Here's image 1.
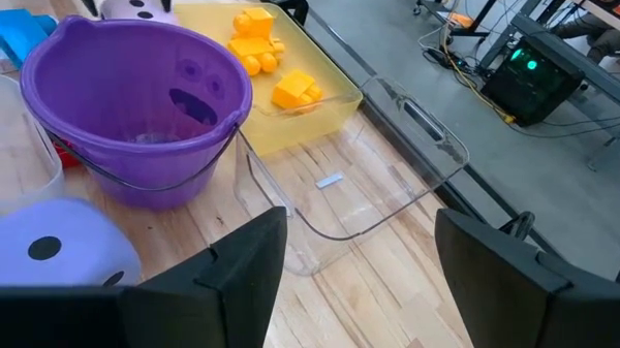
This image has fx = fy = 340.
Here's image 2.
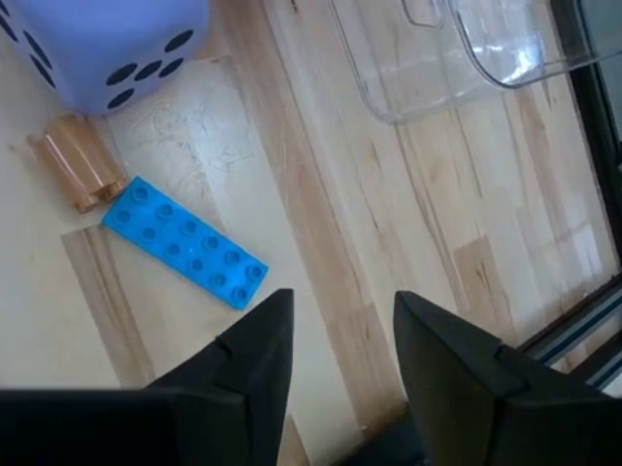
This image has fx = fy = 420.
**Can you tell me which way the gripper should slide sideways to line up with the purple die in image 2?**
Left

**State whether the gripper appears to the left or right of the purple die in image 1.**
Right

